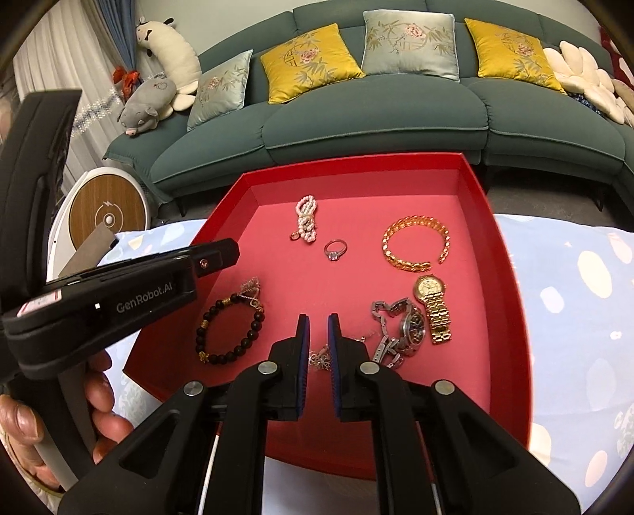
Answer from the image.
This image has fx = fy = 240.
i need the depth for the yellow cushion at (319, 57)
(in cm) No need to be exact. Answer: 78 cm
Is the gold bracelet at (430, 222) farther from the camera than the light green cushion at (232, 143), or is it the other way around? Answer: the light green cushion
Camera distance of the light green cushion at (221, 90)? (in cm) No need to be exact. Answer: 94 cm
